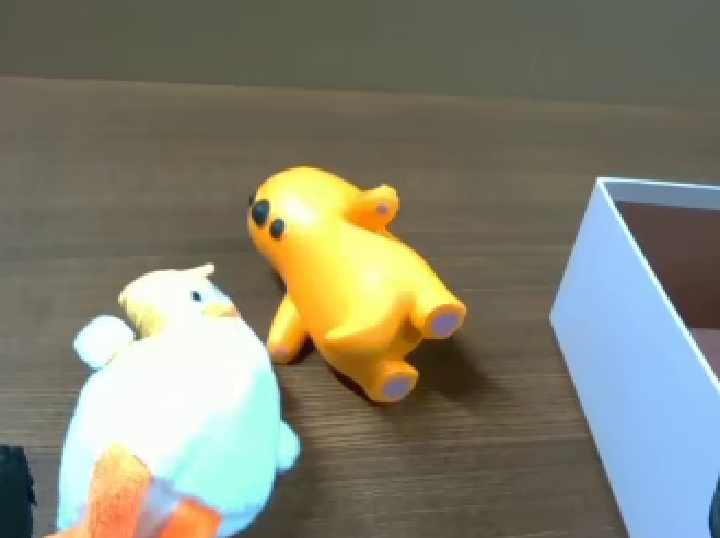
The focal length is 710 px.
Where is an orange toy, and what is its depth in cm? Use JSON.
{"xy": [366, 302], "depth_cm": 30.6}
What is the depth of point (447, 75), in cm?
63.1
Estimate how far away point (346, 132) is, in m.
0.559
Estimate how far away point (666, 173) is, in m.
0.562
